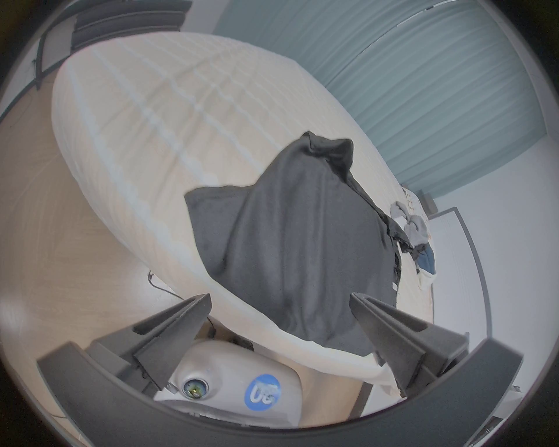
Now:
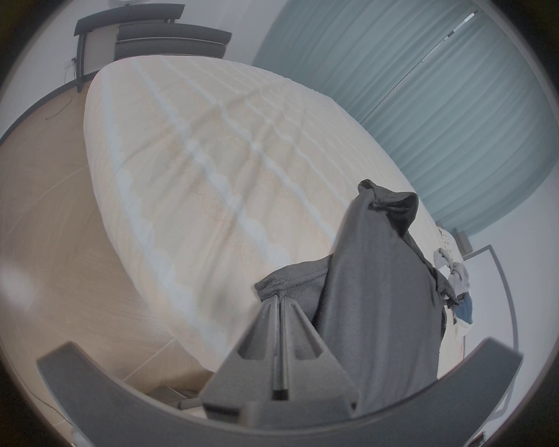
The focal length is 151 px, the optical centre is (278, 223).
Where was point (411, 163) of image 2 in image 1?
[378, 126]
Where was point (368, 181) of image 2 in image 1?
[308, 132]
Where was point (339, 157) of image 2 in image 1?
[284, 113]
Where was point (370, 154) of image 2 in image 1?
[325, 113]
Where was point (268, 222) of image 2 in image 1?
[203, 158]
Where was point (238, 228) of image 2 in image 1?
[180, 163]
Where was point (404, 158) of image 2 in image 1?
[371, 121]
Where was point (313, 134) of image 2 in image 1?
[259, 94]
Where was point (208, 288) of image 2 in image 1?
[158, 200]
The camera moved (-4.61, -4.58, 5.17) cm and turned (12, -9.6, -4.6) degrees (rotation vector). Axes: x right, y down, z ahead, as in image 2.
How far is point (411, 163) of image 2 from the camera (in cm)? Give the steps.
Match in image 1: (378, 126)
Lens distortion: too large to triangulate
Depth by eye ~ 109.3 cm
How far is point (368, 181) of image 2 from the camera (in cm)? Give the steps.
Match in image 1: (308, 132)
Lens distortion: too large to triangulate
Depth by eye ~ 26.7 cm
